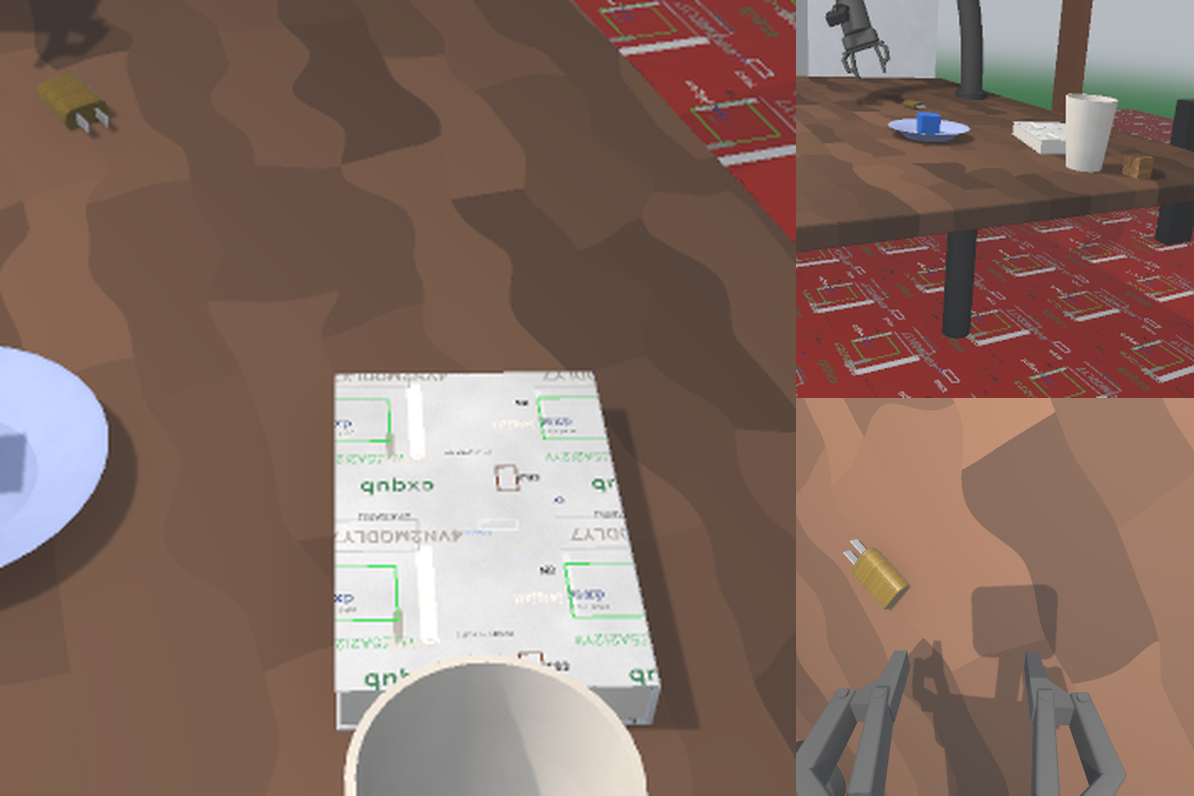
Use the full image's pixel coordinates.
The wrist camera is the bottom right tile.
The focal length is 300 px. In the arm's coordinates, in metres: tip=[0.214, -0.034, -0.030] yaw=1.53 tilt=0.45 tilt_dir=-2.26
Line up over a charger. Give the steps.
Charger: pixel (877, 575)
Spot straight below the gripper: (1007, 612)
Error right in the image ≈ -0.097 m
Error up in the image ≈ 0.019 m
Image right, in the arm's axes = (cos(yaw), sin(yaw)) = (cos(1.53), sin(1.53)) = (0.041, 0.999)
Image up, in the arm's axes = (-sin(yaw), cos(yaw)) = (-0.999, 0.041)
Move = error right × image right + error up × image up = -0.097 × (0.041, 0.999) + 0.019 × (-0.999, 0.041) = (-0.023, -0.096) m
Goal = tip + move = (0.214, -0.034) + (-0.023, -0.096) = (0.191, -0.130) m
Distance to move = √((-0.023)² + (-0.096)²) = 0.099 m
Lined up before moving (within 0.02 m)? 0.099 ≥ 0.02, so no
